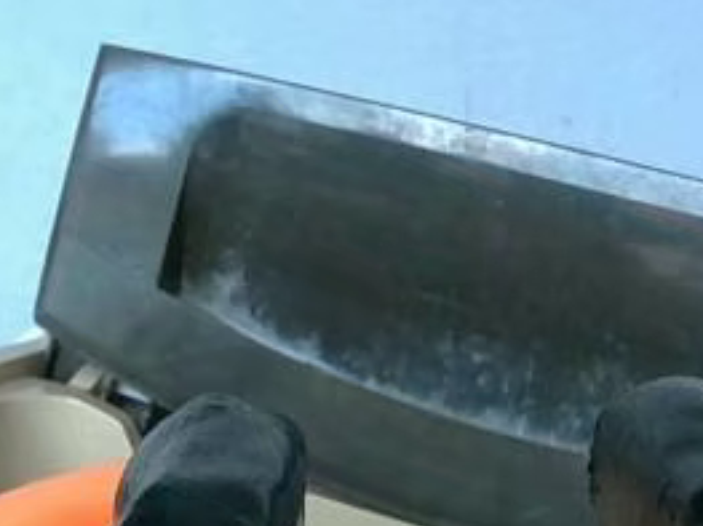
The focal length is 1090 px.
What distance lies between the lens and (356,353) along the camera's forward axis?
0.484 meters

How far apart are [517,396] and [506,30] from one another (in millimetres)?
264

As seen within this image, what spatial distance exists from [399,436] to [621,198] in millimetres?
139

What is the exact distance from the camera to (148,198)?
0.501 metres

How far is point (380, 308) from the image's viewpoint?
0.483 metres

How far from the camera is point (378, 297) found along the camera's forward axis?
484mm

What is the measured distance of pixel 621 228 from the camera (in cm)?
46.2

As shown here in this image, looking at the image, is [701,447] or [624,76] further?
[624,76]

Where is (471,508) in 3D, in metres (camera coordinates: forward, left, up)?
(0.455, -0.052, -0.104)

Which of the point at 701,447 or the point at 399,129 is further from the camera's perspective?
the point at 399,129

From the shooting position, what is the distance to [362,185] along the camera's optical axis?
48.5 centimetres

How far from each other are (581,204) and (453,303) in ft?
0.227

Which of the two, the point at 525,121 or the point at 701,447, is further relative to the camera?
the point at 525,121

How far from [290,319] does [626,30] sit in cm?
28.4

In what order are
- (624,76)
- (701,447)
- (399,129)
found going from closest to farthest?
(701,447) < (399,129) < (624,76)

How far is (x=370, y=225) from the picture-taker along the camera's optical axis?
48.5 centimetres

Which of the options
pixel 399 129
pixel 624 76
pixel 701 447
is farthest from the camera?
pixel 624 76

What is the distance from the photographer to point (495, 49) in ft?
2.132

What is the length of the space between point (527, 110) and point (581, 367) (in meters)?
0.231

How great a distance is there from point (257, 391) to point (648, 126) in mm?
298

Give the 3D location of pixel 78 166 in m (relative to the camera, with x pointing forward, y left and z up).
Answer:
(0.513, 0.126, 0.044)

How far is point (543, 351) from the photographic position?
0.468 m

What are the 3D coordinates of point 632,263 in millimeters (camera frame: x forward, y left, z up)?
(460, -120, 0)
